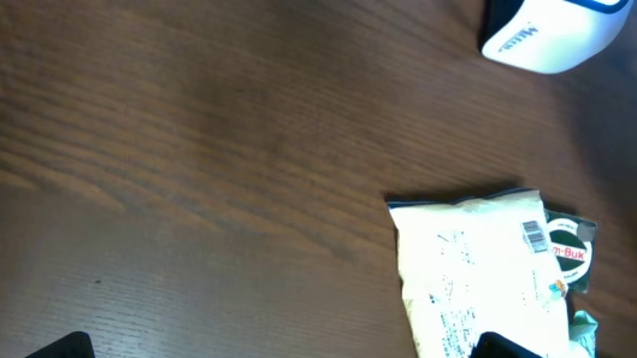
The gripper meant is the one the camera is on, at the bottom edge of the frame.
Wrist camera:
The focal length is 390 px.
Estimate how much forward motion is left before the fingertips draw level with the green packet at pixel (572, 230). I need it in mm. 224 mm
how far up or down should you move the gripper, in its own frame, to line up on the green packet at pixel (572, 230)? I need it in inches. down 3.3 in
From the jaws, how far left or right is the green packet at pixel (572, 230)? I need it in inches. right 9.9 in
